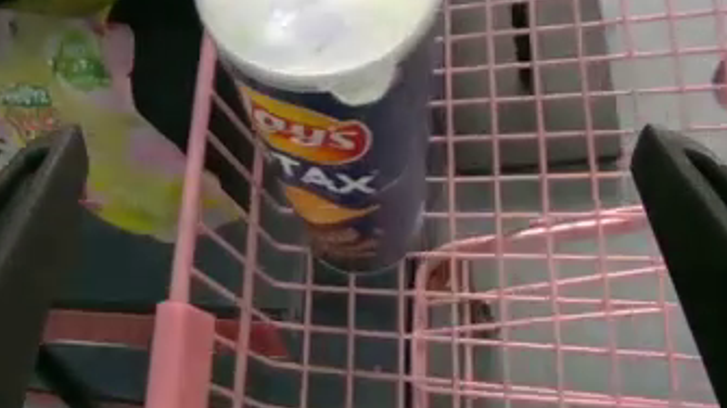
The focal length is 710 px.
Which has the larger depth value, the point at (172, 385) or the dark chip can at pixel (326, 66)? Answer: The point at (172, 385)
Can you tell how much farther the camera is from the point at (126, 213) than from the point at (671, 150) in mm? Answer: Approximately 379 millimeters
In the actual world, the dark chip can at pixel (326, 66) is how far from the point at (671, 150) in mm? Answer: Approximately 96 millimeters
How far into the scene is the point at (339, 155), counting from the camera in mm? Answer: Approximately 237 millimeters
